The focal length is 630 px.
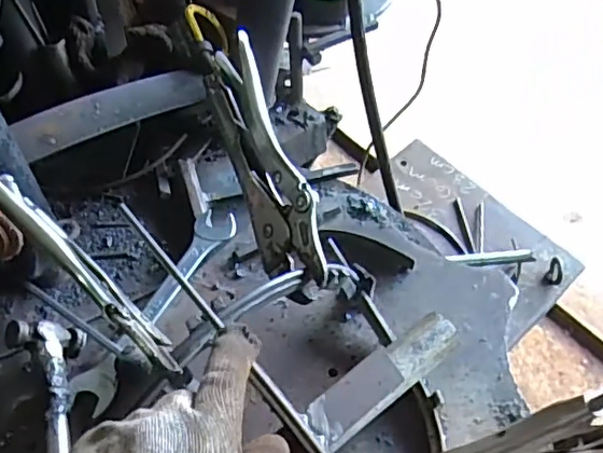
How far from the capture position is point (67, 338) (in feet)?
1.64

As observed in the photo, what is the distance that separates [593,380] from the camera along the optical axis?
53.69 inches

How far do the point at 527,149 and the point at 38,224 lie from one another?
2.15 m

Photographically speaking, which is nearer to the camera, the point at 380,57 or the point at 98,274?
the point at 98,274

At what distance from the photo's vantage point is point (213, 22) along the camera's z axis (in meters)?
0.68

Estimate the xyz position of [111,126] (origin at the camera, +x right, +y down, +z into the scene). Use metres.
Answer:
(-0.183, -0.096, 0.595)

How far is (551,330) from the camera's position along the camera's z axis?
143.9cm

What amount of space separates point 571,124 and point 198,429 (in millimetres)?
2376

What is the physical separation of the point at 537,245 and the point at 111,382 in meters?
0.67

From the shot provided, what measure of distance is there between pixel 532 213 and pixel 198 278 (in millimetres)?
1401

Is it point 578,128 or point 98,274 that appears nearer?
point 98,274

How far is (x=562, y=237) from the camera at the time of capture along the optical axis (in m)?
1.64

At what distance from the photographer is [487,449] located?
371mm

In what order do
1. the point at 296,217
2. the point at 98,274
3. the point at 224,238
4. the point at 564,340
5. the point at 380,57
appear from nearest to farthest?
the point at 98,274
the point at 296,217
the point at 224,238
the point at 564,340
the point at 380,57

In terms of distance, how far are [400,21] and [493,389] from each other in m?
1.57

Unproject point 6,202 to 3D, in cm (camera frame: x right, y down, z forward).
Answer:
(-18.3, -1.5, 37.9)

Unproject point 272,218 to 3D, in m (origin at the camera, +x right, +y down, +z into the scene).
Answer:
(-0.021, -0.006, 0.452)

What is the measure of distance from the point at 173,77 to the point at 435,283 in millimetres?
339

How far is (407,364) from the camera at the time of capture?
452mm

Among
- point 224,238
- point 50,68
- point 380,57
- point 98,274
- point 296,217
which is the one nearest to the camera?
point 98,274

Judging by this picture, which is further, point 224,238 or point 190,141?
point 190,141

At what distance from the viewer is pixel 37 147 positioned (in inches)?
21.81

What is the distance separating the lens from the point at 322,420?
37.8cm
